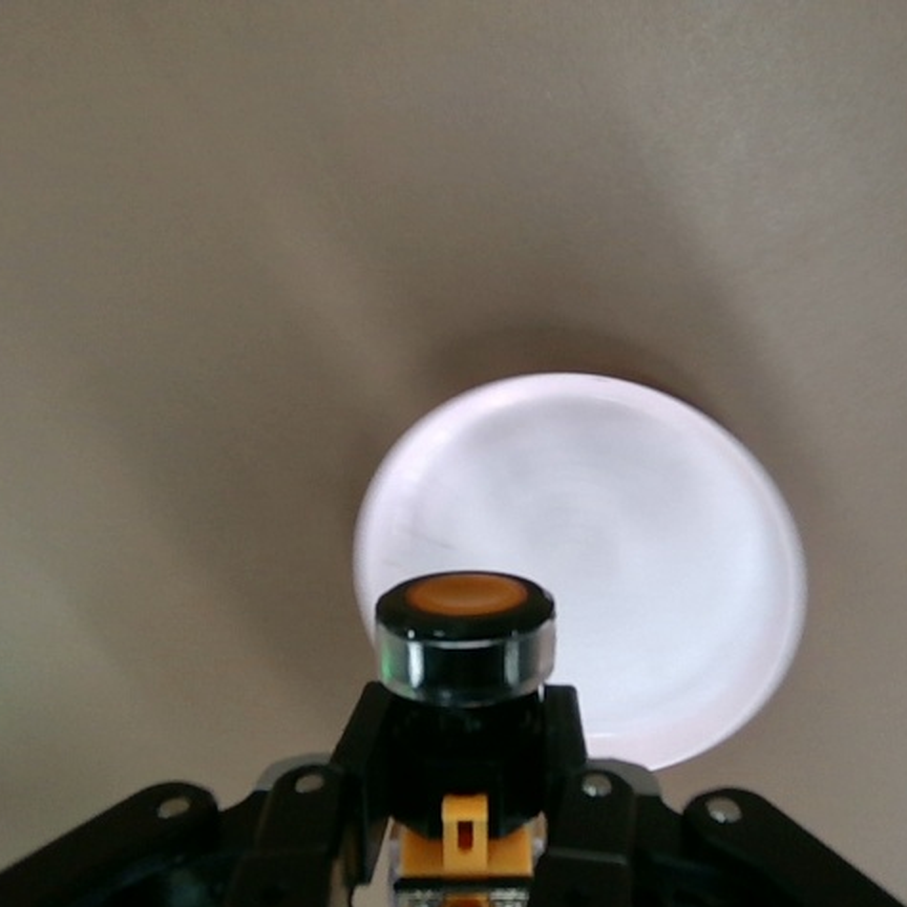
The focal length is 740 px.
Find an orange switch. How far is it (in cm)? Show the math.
Location: (464, 661)
Edges: (375, 639), (554, 639)
Apparent size = 554 - 375 = 179 px
Physical size ≈ 3.4 cm
Distance from the camera = focal length * physical size / apparent size = 740 * 3.4 / 179 = 14.1 cm
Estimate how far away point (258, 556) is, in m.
0.350
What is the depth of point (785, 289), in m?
0.274
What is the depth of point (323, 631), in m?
0.355
